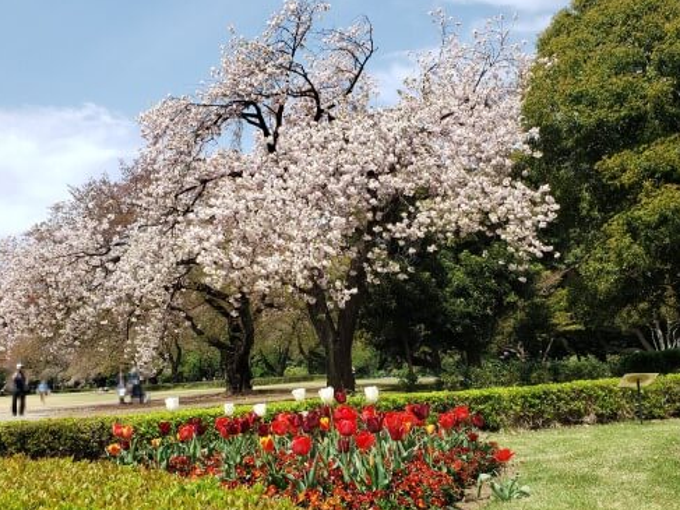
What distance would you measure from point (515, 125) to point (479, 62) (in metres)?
2.81

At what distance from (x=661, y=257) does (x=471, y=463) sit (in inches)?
538

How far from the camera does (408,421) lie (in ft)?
23.7

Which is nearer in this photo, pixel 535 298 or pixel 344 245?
pixel 344 245

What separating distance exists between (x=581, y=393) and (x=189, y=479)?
8.95 m

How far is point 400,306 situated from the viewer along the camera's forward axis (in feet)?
85.6

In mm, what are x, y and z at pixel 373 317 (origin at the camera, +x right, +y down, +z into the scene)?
(1235, 2309, 27389)

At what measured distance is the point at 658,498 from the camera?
707 centimetres

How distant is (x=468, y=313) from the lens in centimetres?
2544

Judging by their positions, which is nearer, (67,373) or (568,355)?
(67,373)

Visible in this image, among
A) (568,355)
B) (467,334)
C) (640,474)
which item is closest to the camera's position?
(640,474)

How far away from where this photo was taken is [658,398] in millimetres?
13403

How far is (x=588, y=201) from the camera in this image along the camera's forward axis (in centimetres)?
2062

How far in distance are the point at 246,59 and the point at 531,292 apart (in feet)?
48.0

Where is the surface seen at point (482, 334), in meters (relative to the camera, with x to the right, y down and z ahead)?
(5.09, 2.84, 26.52)

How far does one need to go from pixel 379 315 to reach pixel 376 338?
3577mm

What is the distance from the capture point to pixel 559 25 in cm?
2341

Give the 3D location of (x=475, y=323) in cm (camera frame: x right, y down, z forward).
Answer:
(473, 239, 2594)

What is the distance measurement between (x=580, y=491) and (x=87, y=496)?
4808 mm

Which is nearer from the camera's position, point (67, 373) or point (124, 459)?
point (124, 459)

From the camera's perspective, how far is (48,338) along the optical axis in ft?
88.7

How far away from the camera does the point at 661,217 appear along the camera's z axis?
58.0 feet

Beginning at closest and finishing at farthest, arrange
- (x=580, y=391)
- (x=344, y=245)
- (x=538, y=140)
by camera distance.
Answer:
(x=580, y=391) < (x=344, y=245) < (x=538, y=140)
